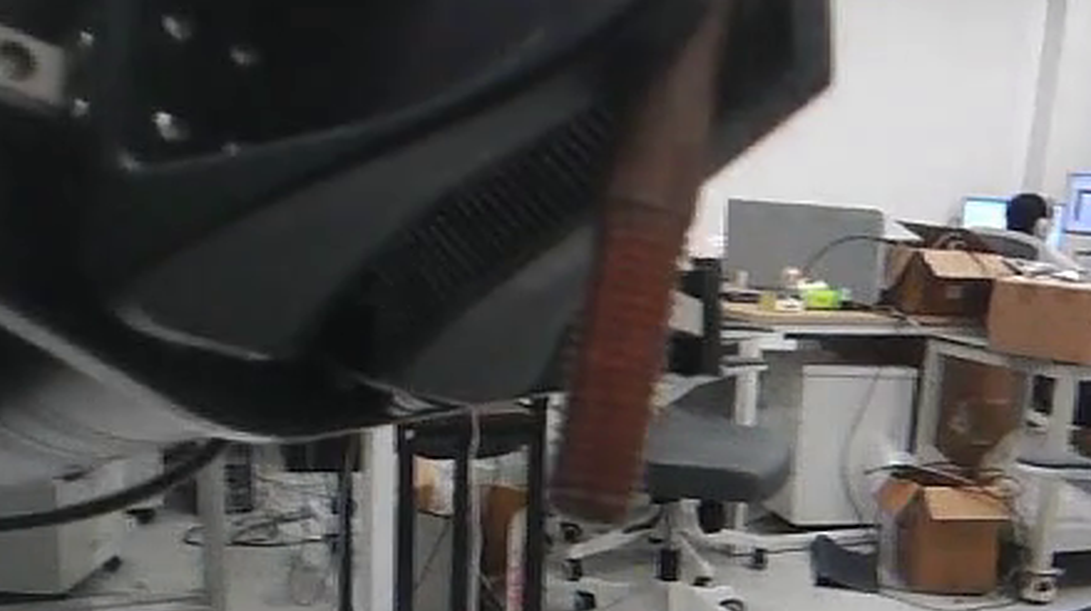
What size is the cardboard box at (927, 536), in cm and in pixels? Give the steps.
True size ~ 33.2 cm
Endpoints: (884, 531), (997, 545)
Apparent size = sqrt((997 - 884)**2 + (545 - 531)**2) = 114 px
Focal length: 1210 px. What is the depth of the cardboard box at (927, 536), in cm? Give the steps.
Depth = focal length * true size / apparent size = 1210 * 33.2 / 114 = 352.4 cm
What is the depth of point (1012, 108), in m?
5.325
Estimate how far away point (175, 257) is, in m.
0.128
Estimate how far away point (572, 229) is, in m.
0.127
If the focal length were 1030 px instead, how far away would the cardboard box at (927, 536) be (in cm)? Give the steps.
Depth = focal length * true size / apparent size = 1030 * 33.2 / 114 = 300.0 cm
